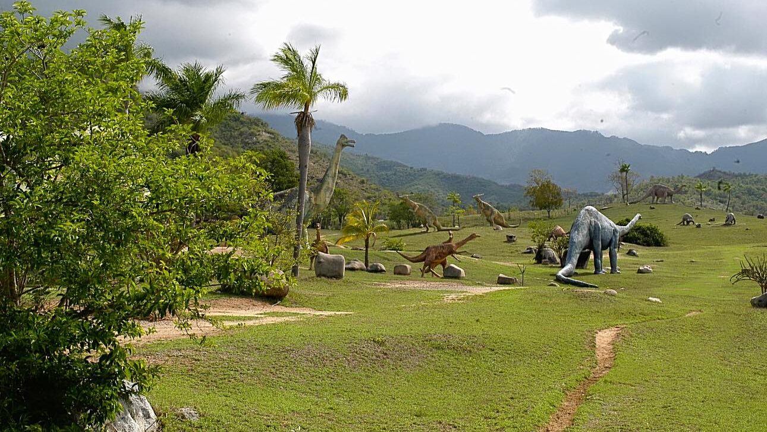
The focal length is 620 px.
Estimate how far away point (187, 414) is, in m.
8.469
